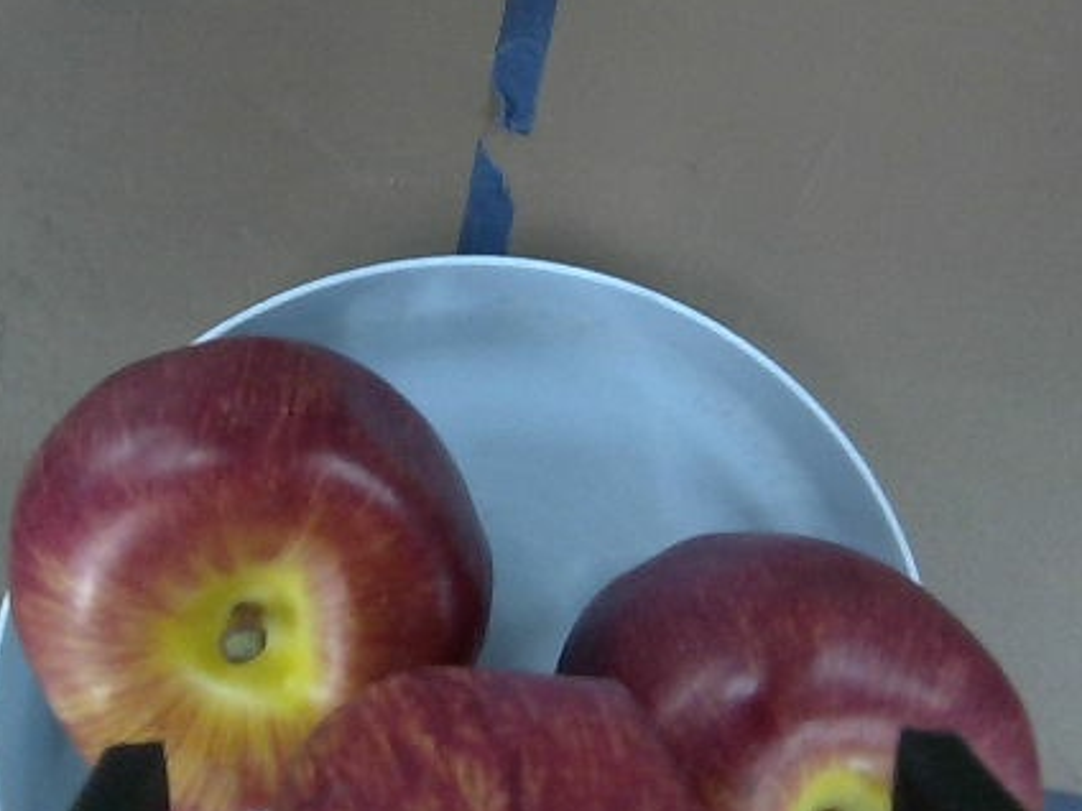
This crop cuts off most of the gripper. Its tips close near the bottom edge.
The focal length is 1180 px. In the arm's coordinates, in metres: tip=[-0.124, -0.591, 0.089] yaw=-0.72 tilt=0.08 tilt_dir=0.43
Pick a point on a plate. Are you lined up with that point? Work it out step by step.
Plate: at (616, 424)
Where the gripper would land: (526, 771)
Gap right in the picture ≈ 0.027 m
Gap up in the picture ≈ 0.039 m
Picture right, in the arm's axes = (cos(yaw), sin(yaw)) = (cos(-0.72), sin(-0.72)) = (0.752, -0.659)
Picture up, in the arm's axes = (-sin(yaw), cos(yaw)) = (0.659, 0.752)
Move = gap right × picture right + gap up × picture up = 0.027 × (0.752, -0.659) + 0.039 × (0.659, 0.752) = (0.046, 0.012) m
Target = tip + move = (-0.124, -0.591) + (0.046, 0.012) = (-0.078, -0.579) m
Distance to move = √(0.046² + 0.012²) = 0.048 m
Lined up (within 0.02 m)? 0.048 ≥ 0.02, so no
